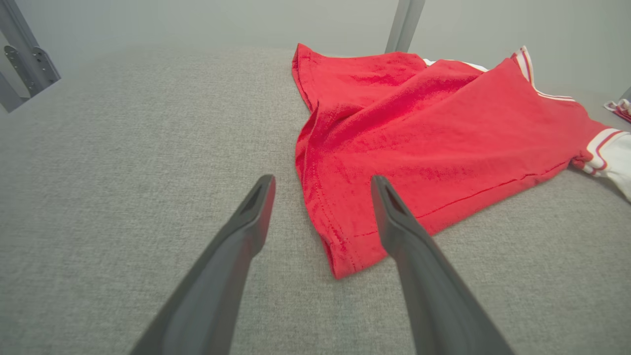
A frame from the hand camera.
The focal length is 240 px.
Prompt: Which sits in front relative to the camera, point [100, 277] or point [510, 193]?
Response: point [100, 277]

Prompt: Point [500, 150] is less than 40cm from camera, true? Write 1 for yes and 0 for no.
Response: 1

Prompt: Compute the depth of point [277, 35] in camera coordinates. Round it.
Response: ~65cm

